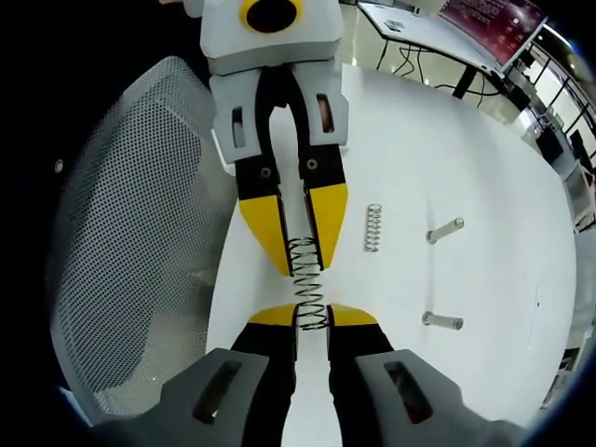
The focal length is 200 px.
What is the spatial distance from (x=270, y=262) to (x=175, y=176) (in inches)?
5.52

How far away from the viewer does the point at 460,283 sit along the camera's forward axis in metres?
0.181

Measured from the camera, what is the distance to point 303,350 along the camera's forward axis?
0.544 feet

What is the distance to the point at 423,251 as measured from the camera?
0.197m

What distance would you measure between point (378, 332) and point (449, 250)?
0.194 m

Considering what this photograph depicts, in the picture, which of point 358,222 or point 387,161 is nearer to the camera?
point 358,222

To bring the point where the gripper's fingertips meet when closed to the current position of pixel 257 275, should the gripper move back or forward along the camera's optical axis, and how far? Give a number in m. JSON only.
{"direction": "forward", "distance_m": 0.068}

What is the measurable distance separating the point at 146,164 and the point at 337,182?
18.1 cm

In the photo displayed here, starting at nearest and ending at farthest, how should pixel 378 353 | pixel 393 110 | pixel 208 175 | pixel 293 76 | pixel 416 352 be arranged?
pixel 378 353 < pixel 293 76 < pixel 416 352 < pixel 208 175 < pixel 393 110

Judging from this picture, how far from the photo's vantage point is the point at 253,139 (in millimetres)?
99

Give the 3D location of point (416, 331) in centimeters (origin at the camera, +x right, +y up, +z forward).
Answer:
(12.2, -12.4, 16.6)

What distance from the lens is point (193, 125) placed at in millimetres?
181

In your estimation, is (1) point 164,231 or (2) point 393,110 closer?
(1) point 164,231

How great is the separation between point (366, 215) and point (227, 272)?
0.165 meters

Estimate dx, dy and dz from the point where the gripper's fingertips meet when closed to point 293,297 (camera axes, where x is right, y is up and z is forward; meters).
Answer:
(-0.016, -0.016, 0.060)

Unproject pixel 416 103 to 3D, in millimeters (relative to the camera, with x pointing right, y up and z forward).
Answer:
(214, 224, 290)

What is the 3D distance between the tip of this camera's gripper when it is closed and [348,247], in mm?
93

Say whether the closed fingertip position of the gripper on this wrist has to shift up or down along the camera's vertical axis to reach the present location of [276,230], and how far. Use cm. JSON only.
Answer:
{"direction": "up", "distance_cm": 5.6}

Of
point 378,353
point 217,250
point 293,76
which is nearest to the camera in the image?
point 378,353

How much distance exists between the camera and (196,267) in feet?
0.708

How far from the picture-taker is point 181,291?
0.626 ft

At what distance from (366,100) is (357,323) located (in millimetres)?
338

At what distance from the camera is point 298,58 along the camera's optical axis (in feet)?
0.286

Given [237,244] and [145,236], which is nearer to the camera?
[145,236]

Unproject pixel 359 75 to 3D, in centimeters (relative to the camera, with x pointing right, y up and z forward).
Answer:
(11.1, 29.7, 31.8)

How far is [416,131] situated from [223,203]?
317mm

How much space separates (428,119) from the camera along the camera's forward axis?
27.5cm
